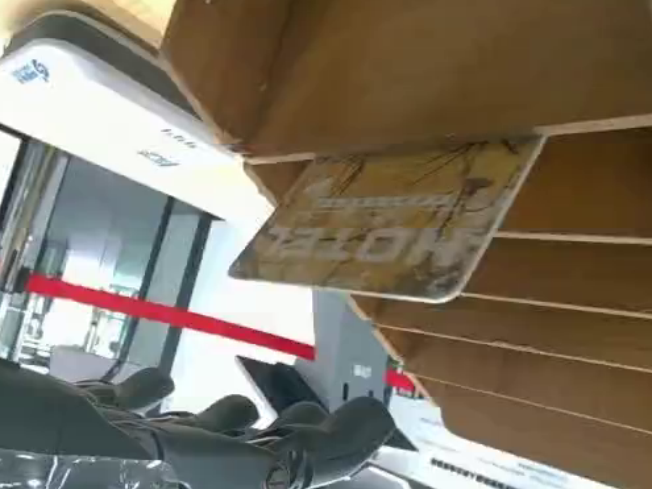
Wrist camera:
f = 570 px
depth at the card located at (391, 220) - 0.10 meters
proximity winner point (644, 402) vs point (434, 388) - Point (644, 402)
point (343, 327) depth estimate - 1.49 meters
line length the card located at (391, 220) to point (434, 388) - 0.12 meters
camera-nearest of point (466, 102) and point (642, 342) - Point (466, 102)
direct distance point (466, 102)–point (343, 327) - 1.41 meters
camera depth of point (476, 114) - 0.10 meters
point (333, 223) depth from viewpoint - 0.10 meters
